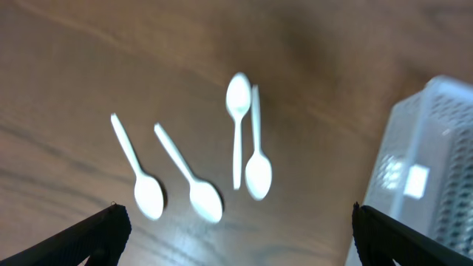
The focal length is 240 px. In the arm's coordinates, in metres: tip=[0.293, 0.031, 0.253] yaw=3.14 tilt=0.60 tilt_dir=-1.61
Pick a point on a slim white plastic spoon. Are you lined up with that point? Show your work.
Slim white plastic spoon: at (239, 94)
Where the gripper would land, going straight down: (231, 182)
Gap right in the image ≈ 0.009 m
Gap up in the image ≈ 0.130 m
Image right, in the arm's axes = (cos(yaw), sin(yaw)) = (cos(3.14), sin(3.14)) = (-1.000, 0.002)
Image up, in the arm's axes = (-sin(yaw), cos(yaw)) = (-0.002, -1.000)
Move = gap right × image right + gap up × image up = 0.009 × (-1.000, 0.002) + 0.130 × (-0.002, -1.000) = (-0.009, -0.130) m
New position = tip + move = (0.293, 0.031) + (-0.009, -0.130) = (0.284, -0.099) m
Distance to move = √((-0.009)² + (-0.130)²) = 0.130 m
Lined up (within 0.02 m)? 0.130 ≥ 0.02, so no
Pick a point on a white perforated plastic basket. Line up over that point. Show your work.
White perforated plastic basket: at (419, 191)
Where the gripper would land, going straight down: (231, 182)
Gap right in the image ≈ 0.282 m
Gap up in the image ≈ -0.013 m
Image right, in the arm's axes = (cos(yaw), sin(yaw)) = (cos(3.14), sin(3.14)) = (-1.000, 0.002)
Image up, in the arm's axes = (-sin(yaw), cos(yaw)) = (-0.002, -1.000)
Move = gap right × image right + gap up × image up = 0.282 × (-1.000, 0.002) + (-0.013) × (-0.002, -1.000) = (-0.282, 0.014) m
New position = tip + move = (0.293, 0.031) + (-0.282, 0.014) = (0.011, 0.045) m
Distance to move = √((-0.282)² + 0.014²) = 0.282 m
Lined up already (within 0.02 m)? 0.282 ≥ 0.02, so no
